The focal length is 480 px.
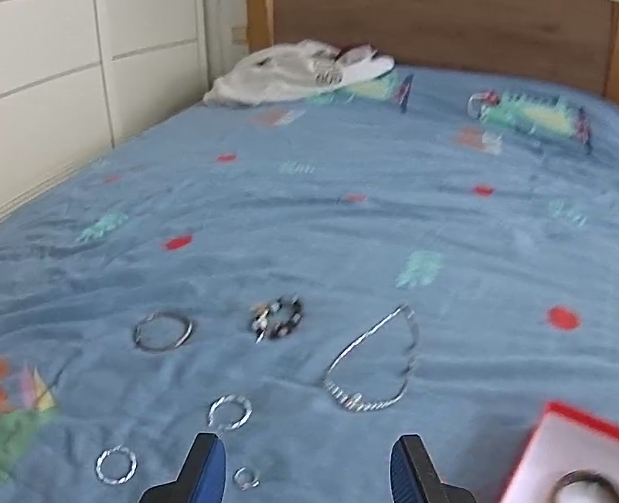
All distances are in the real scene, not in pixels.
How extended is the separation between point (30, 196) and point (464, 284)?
51.89 inches

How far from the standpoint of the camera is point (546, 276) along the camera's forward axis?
61.7cm

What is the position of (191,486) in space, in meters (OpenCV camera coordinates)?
(-0.024, 0.046, 0.084)

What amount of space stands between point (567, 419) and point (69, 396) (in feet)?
1.633

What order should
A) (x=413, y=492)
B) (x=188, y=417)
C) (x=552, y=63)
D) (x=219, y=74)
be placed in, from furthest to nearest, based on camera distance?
(x=219, y=74)
(x=552, y=63)
(x=188, y=417)
(x=413, y=492)

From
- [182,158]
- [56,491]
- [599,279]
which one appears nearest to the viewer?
[56,491]

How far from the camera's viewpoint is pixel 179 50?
192.3 centimetres

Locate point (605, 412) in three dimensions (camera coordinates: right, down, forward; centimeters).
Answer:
(30.0, 15.1, 39.3)

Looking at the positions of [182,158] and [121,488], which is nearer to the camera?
[121,488]

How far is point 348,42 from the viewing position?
1.784m

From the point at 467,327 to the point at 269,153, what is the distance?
0.674 metres

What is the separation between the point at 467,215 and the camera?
77.4cm

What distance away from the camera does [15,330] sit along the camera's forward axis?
533mm

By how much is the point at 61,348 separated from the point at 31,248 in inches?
13.19

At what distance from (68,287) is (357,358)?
1.345 ft

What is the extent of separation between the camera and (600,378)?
433mm

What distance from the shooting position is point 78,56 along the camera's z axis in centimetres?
138.5

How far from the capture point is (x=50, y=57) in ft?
4.173

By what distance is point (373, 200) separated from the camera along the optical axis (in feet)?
2.655

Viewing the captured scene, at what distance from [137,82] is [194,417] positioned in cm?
163.1

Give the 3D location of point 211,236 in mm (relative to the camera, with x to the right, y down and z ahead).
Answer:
(-147, -25, 709)

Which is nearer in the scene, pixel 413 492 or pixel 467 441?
pixel 413 492

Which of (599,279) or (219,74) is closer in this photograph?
(599,279)
